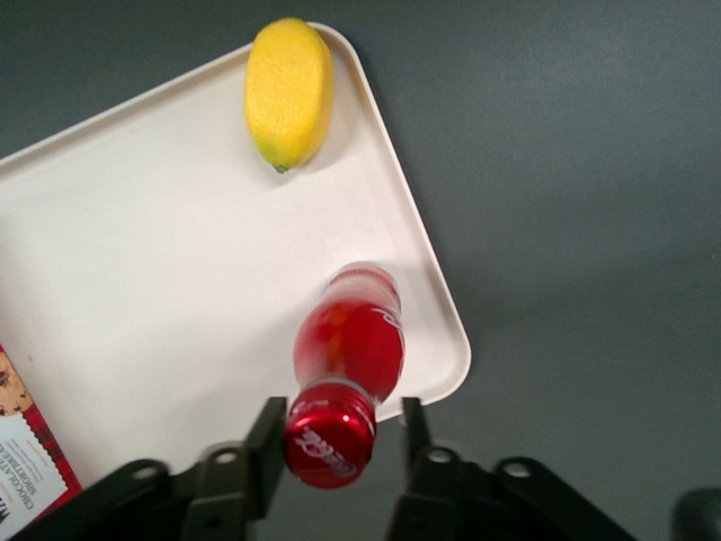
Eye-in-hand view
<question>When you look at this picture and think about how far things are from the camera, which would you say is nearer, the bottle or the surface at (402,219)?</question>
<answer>The bottle</answer>
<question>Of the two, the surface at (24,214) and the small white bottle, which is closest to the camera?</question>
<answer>This photo doesn't show any small white bottle.</answer>
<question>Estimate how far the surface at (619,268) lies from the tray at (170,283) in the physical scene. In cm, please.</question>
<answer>31.7 cm</answer>
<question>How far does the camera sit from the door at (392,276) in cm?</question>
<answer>I can't spot any door.</answer>
